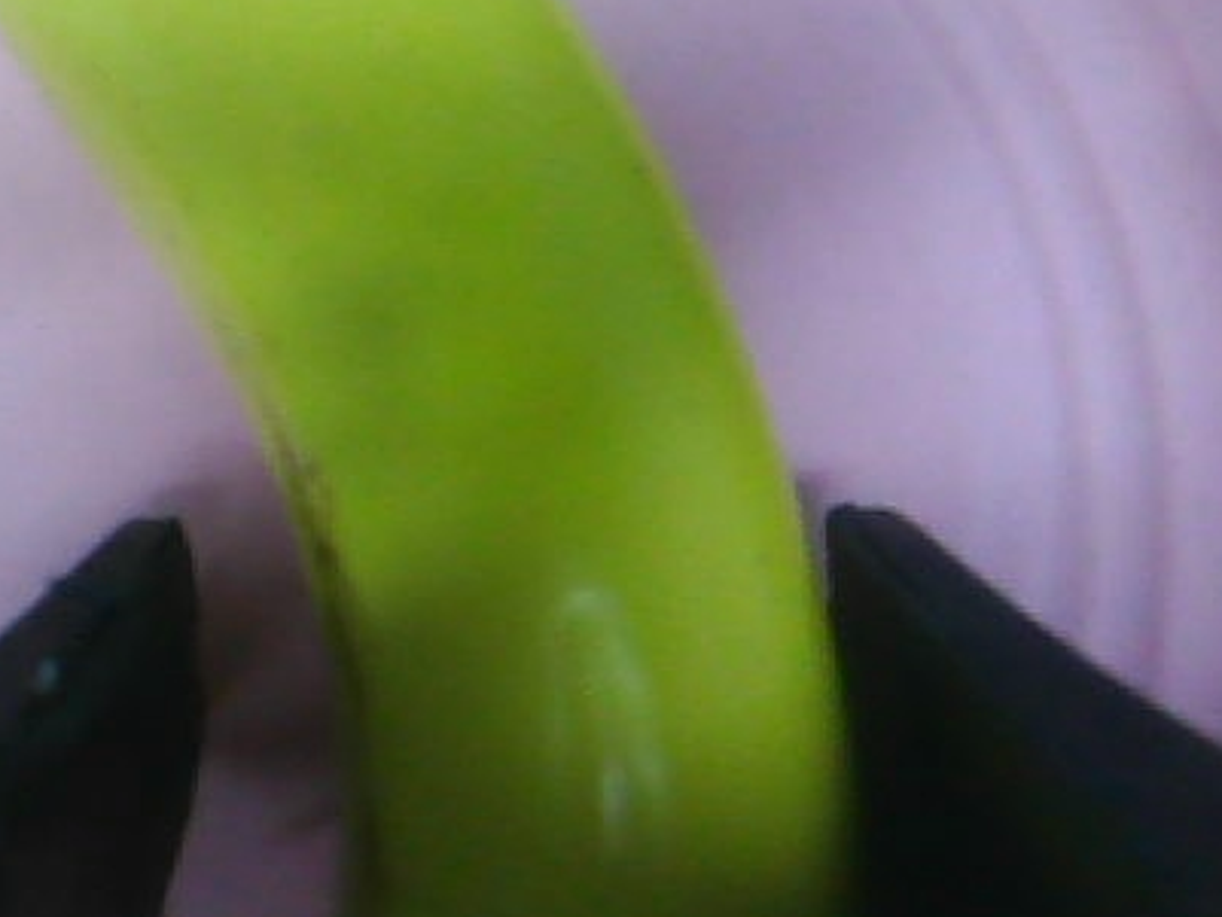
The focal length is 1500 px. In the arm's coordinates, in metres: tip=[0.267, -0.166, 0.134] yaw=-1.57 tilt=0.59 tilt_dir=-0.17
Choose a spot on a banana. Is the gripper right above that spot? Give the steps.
Banana: pixel (446, 388)
Spot straight below the gripper: (502, 695)
Offset right in the picture ≈ -0.008 m
Offset up in the picture ≈ 0.020 m
Picture right, in the arm's axes = (cos(yaw), sin(yaw)) = (cos(-1.57), sin(-1.57)) = (0.001, -1.000)
Picture up, in the arm's axes = (-sin(yaw), cos(yaw)) = (1.000, 0.001)
Move = offset right · picture right + offset up · picture up = -0.008 · (0.001, -1.000) + 0.020 · (1.000, 0.001) = (0.020, 0.008) m
Goal = tip + move = (0.267, -0.166) + (0.020, 0.008) = (0.287, -0.158) m
Distance to move = √(0.020² + 0.008²) = 0.022 m
Lined up (within 0.02 m)? 0.022 ≥ 0.02, so no
